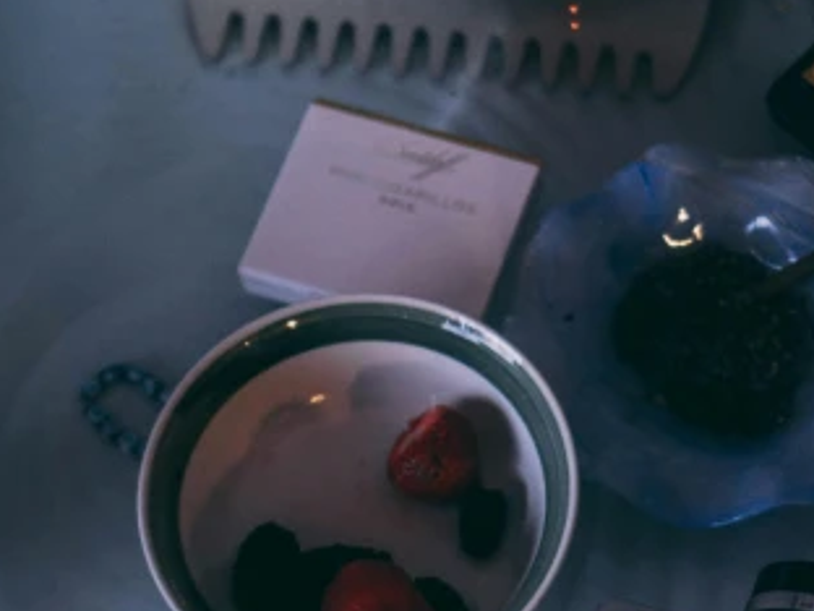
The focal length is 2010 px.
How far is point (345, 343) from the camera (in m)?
0.606
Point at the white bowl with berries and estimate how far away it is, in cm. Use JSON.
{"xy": [358, 497], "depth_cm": 61.0}
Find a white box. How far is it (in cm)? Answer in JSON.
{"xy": [387, 215], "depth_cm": 64.0}
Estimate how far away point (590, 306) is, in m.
0.623
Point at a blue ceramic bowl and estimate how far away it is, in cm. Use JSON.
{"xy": [773, 236], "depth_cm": 62.9}
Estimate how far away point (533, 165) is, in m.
0.645
